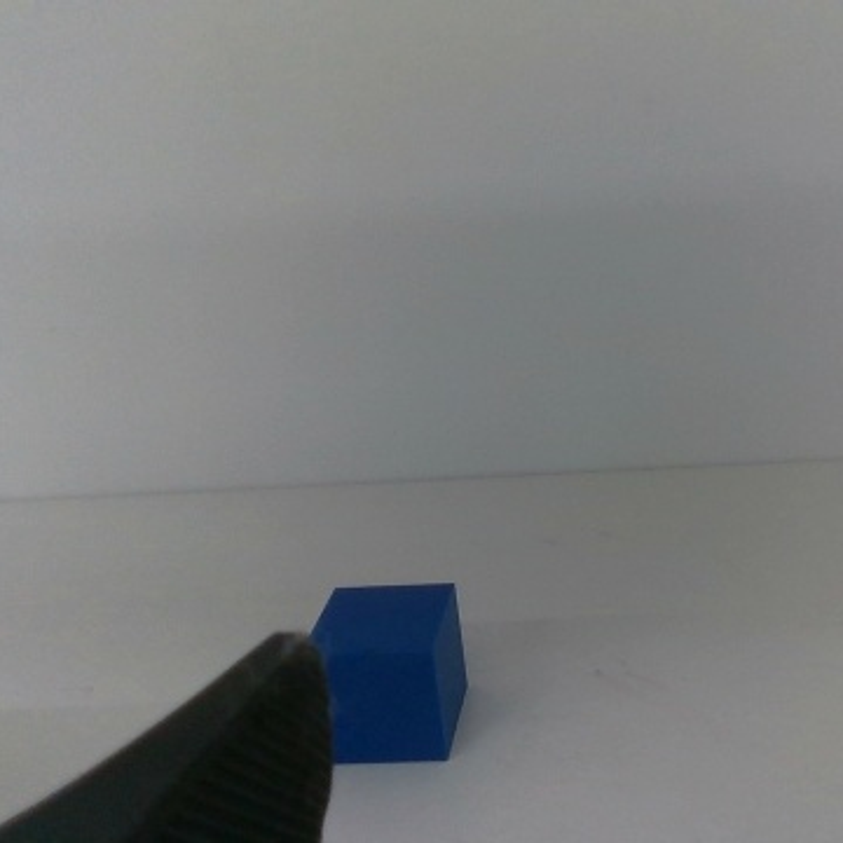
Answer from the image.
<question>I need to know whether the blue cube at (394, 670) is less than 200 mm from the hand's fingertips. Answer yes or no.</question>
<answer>no</answer>
